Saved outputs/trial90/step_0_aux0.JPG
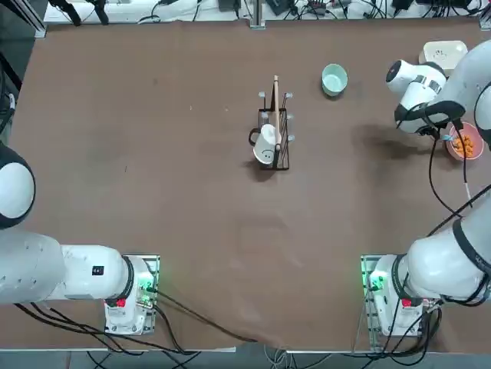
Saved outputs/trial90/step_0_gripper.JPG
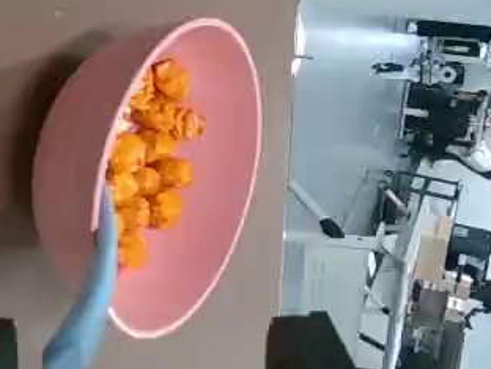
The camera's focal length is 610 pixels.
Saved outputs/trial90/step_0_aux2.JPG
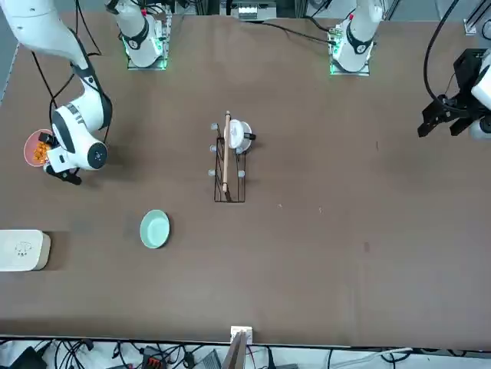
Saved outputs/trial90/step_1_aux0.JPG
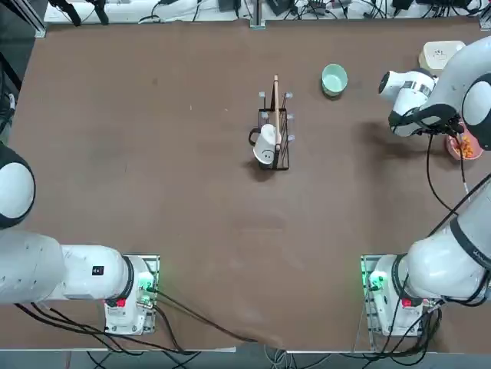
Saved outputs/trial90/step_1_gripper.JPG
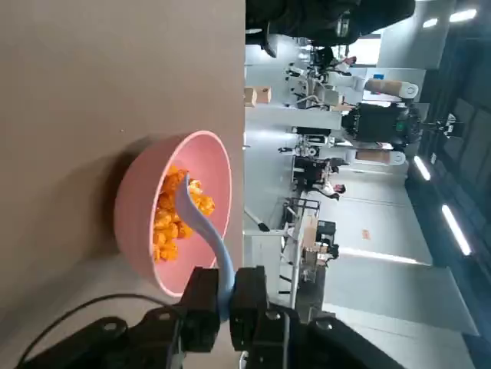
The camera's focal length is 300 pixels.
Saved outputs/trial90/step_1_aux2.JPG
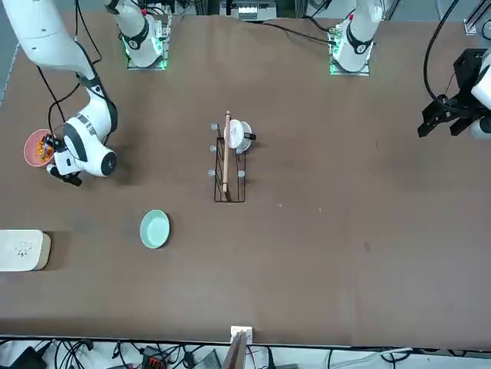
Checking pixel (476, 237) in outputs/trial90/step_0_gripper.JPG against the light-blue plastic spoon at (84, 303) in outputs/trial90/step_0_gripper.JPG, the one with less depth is the light-blue plastic spoon at (84, 303) in outputs/trial90/step_0_gripper.JPG.
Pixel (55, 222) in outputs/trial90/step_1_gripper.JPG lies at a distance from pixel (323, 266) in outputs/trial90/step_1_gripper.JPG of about 275.0 centimetres.
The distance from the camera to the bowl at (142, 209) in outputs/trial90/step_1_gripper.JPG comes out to 18.7 centimetres.
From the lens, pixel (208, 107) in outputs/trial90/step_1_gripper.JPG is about 36.9 centimetres away.
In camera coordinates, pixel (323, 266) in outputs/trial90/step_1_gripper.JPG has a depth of 271.3 centimetres.
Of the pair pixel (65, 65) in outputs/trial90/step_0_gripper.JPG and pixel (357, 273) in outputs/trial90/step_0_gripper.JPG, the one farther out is pixel (357, 273) in outputs/trial90/step_0_gripper.JPG.
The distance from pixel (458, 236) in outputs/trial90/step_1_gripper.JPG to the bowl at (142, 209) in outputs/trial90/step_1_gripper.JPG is 527.5 centimetres.
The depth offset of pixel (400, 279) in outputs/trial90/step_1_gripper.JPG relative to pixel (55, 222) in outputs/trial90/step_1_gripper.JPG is 530.4 centimetres.
